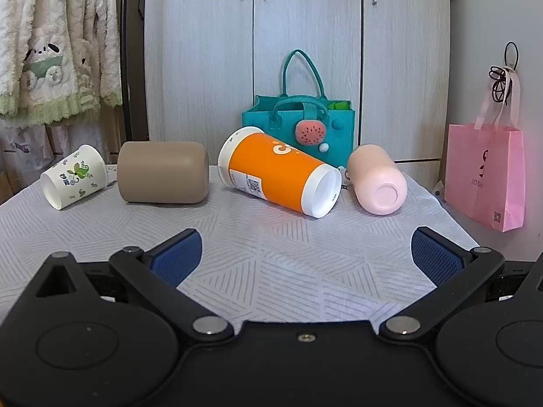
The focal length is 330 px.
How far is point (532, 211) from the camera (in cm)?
67.3
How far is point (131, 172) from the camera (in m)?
0.333
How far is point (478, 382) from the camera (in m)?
0.038
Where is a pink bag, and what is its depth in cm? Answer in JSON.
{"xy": [484, 175], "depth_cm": 79.9}
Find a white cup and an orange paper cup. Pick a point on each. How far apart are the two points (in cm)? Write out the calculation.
White cup: pixel (78, 175), depth ≈ 33.7 cm
Orange paper cup: pixel (256, 163), depth ≈ 37.0 cm
Difference across the image ≈ 22.9 cm
Depth difference = 37.0 − 33.7 = 3.3 cm
Total distance = √(difference across the image² + depth difference²) = √(22.9² + 3.3²) = 23.1 cm
